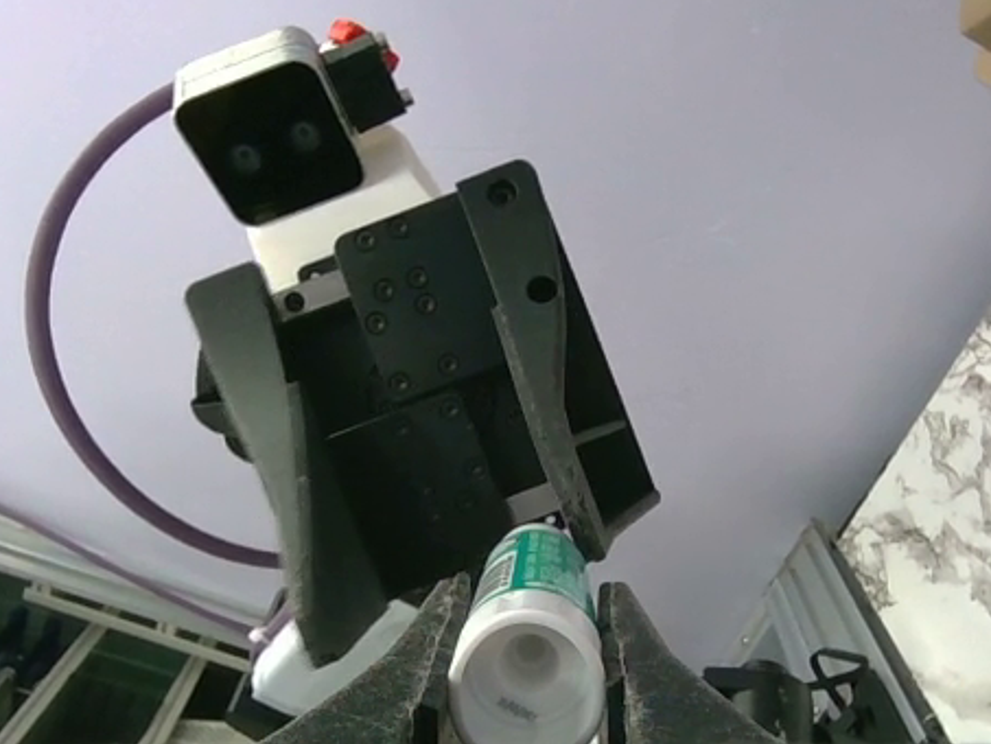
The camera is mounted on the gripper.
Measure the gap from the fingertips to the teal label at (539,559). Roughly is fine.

20mm.

